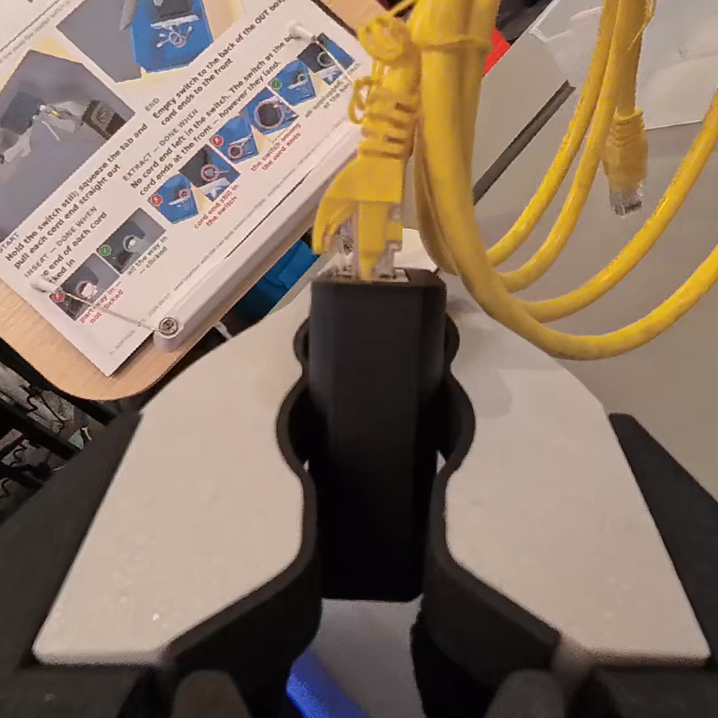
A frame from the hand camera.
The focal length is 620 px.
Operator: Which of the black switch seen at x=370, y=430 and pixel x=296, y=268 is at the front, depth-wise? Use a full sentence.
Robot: Of the two, the black switch seen at x=370, y=430 and pixel x=296, y=268, the one nearest the camera is the black switch seen at x=370, y=430.
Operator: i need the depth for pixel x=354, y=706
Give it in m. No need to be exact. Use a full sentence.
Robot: From the lens, pixel x=354, y=706 is about 0.29 meters away.
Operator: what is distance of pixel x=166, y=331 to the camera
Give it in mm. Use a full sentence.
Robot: Pixel x=166, y=331 appears at a camera distance of 390 millimeters.
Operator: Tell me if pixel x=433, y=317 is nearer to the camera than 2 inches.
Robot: no
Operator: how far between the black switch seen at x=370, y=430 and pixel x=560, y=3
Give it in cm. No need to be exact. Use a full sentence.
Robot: Going straight from the black switch seen at x=370, y=430 to pixel x=560, y=3 covers 45 centimeters.
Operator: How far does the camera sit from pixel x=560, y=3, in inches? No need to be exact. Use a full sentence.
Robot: Seen from the camera, pixel x=560, y=3 lies at a depth of 17 inches.
